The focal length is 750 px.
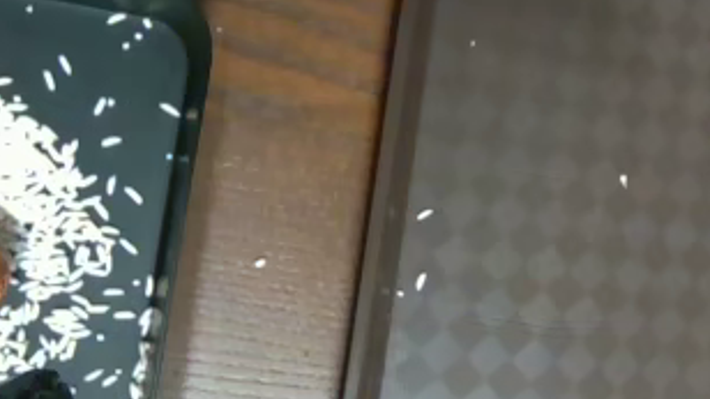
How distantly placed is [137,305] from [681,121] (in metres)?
0.211

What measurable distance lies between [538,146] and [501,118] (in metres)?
0.018

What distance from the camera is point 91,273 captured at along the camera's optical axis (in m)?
0.258

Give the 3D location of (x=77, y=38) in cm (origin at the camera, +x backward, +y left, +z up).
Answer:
(-25.2, 9.2, 5.4)

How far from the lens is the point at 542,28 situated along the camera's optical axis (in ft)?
0.894

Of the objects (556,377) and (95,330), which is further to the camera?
(556,377)

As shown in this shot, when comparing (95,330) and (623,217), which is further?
(623,217)

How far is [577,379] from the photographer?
11.12 inches

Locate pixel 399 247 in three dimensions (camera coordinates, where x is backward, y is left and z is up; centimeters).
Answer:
(-27.0, -1.7, -1.7)

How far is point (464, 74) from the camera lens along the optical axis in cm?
27.0

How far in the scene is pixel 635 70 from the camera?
0.911 ft

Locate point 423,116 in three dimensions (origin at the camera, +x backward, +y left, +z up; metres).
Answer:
(-0.268, -0.025, 0.030)

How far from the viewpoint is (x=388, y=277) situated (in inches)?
10.65

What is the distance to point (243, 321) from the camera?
267mm

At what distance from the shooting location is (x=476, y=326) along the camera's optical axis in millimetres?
276

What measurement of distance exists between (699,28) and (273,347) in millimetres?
202

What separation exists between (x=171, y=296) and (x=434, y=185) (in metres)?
0.098

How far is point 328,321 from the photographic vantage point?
0.271m

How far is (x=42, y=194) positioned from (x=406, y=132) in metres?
0.124

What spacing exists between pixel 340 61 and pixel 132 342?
119 millimetres
